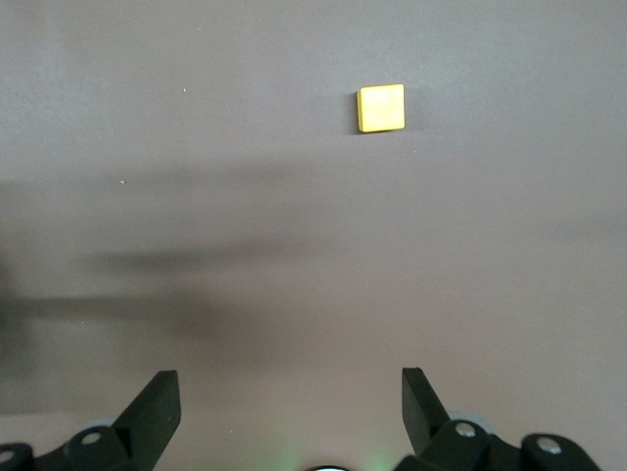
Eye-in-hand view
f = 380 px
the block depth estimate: 45.5 cm.
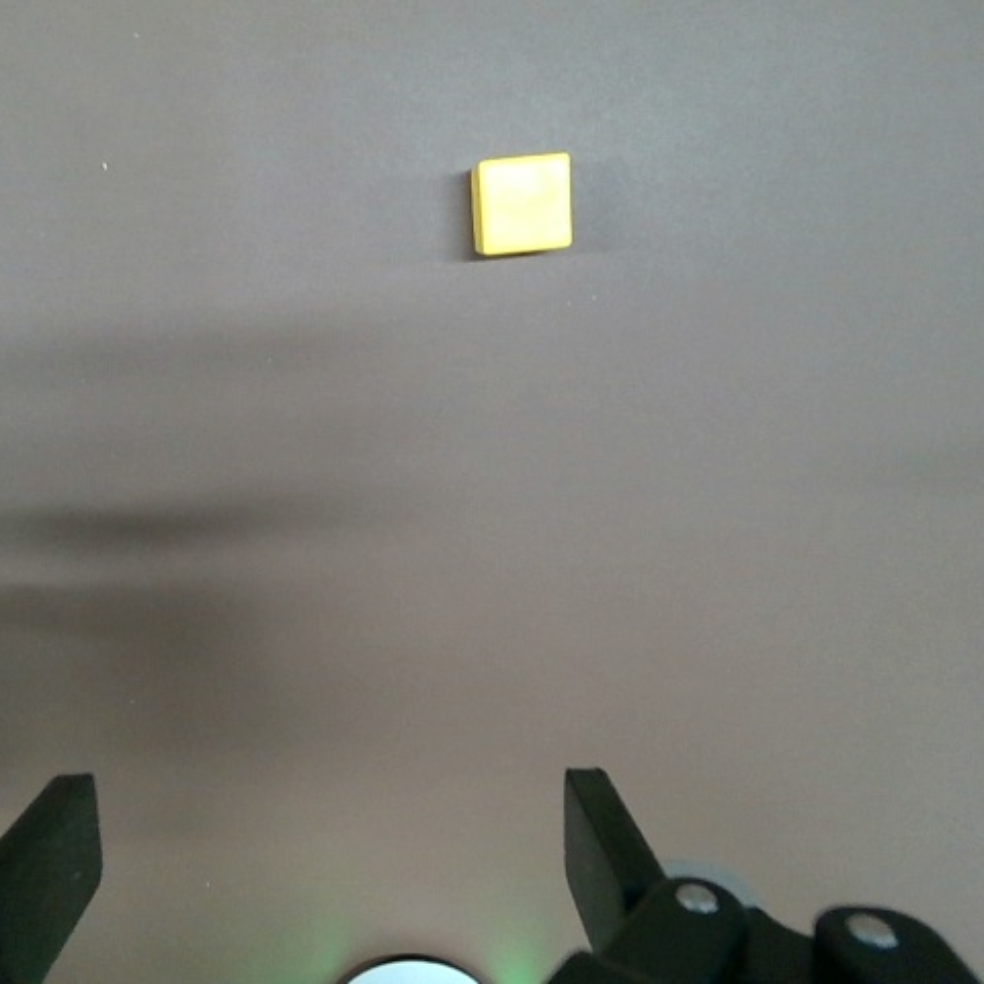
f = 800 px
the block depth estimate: 44.7 cm.
